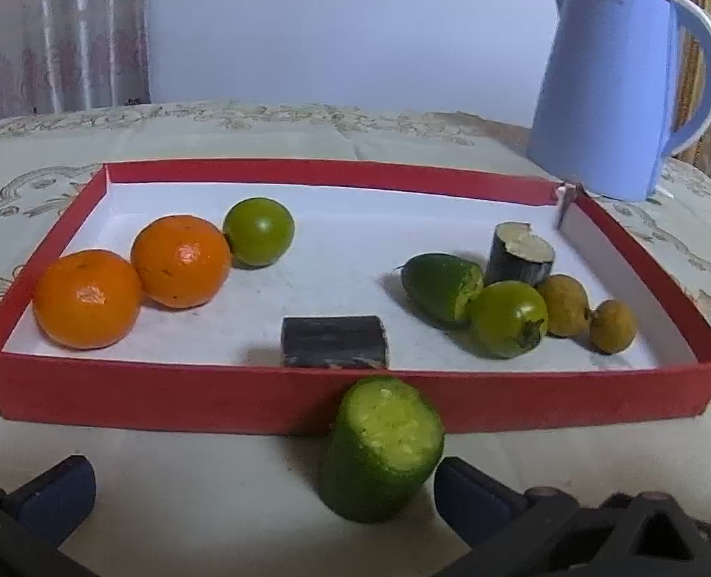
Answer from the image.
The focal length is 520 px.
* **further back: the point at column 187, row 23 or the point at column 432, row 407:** The point at column 187, row 23.
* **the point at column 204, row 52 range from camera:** 112.5 cm.
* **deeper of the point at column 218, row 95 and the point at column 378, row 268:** The point at column 218, row 95.
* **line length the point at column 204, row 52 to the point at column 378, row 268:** 108.6 cm.
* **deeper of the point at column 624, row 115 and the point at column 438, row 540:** The point at column 624, row 115.
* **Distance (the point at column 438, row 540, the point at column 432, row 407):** 4.2 cm.
